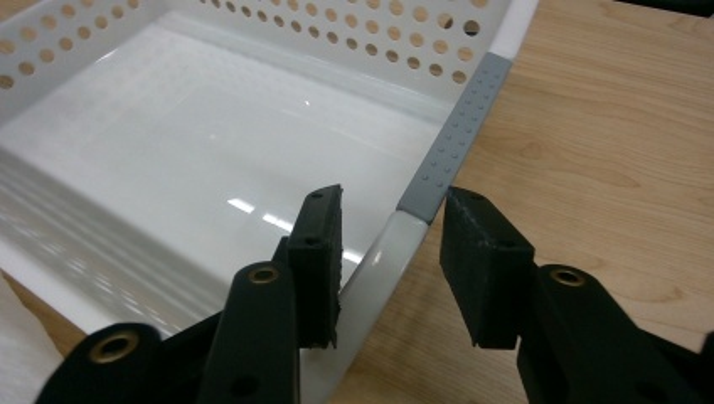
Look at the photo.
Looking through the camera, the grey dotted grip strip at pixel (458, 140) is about 0.126 m away.
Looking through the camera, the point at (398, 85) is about 0.248 m away.
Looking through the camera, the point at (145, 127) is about 0.237 m away.
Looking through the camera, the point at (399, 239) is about 0.104 m away.
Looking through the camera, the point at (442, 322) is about 0.165 m away.
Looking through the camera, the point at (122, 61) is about 0.273 m away.
